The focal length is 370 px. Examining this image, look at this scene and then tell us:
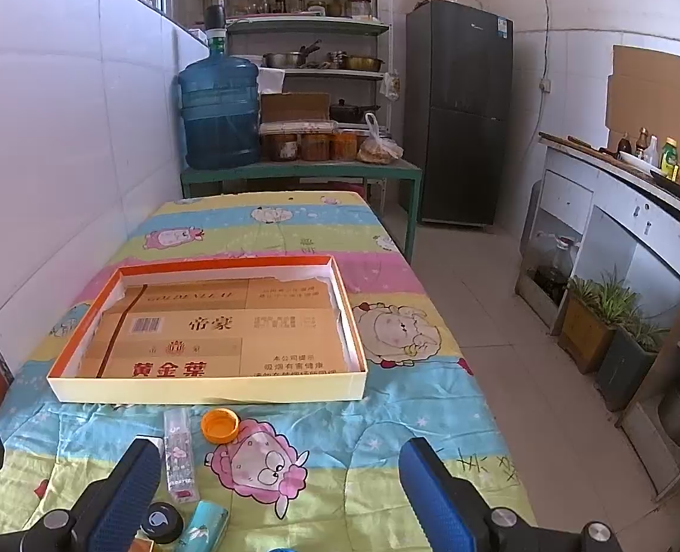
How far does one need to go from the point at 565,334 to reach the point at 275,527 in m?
1.413

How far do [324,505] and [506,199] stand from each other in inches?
100.85

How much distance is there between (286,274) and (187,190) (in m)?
0.844

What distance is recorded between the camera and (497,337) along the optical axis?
131.4 centimetres

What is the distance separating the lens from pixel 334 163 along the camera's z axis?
1.221m

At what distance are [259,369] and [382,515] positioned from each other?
182 millimetres

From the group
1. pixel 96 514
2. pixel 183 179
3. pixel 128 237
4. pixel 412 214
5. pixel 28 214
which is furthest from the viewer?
pixel 412 214

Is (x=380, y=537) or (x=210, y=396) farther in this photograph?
(x=210, y=396)

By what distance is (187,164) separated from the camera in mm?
1170

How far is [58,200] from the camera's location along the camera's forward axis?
1.348 ft

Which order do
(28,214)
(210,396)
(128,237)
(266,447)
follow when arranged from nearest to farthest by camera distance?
(266,447) → (210,396) → (28,214) → (128,237)

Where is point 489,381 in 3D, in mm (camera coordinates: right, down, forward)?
(503, 321, 1103)

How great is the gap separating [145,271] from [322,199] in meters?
0.493

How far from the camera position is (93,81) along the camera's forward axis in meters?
0.487

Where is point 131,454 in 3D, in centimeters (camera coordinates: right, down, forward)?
(-6.0, 5.1, 8.5)

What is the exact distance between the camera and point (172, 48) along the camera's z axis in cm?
95.1

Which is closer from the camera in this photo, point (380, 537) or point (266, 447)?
point (380, 537)

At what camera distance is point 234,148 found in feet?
3.804

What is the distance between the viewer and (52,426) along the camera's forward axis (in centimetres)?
24.0

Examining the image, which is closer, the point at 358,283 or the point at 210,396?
the point at 210,396

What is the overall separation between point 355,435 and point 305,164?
1051 mm

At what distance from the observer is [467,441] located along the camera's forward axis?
28.0cm

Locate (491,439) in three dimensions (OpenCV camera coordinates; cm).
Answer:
(13.8, 13.5, 28.0)
